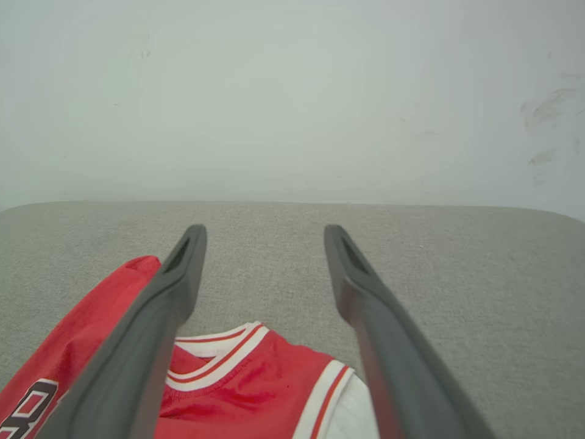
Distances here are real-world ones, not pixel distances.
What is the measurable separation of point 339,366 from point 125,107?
66.3 cm

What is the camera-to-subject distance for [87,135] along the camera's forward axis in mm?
662

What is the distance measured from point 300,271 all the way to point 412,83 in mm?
409

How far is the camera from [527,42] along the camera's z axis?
0.489 metres

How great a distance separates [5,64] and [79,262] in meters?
0.595

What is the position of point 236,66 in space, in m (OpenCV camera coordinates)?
(-0.107, -0.291, 0.552)

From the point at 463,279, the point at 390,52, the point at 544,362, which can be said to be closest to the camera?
the point at 544,362

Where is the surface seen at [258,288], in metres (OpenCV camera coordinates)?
(-0.038, 0.076, 0.327)

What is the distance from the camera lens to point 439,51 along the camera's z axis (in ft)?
1.672

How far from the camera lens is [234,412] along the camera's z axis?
8.25 inches

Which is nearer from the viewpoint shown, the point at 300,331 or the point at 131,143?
the point at 300,331

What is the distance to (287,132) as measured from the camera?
0.607m

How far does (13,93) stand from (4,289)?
57.4cm

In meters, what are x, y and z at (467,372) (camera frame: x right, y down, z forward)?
(0.139, 0.122, 0.247)

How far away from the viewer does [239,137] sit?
624 mm

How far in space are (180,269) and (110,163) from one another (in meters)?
0.759

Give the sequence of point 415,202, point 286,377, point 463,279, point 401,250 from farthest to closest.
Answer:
point 415,202, point 401,250, point 463,279, point 286,377

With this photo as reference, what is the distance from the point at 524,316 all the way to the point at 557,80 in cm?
44.7

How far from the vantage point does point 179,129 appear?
629 millimetres

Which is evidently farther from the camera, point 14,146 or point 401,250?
point 14,146

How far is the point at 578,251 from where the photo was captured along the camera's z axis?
38.0 centimetres

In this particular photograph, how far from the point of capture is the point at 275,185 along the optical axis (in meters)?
0.672

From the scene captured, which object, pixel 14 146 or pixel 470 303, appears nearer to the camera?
pixel 470 303
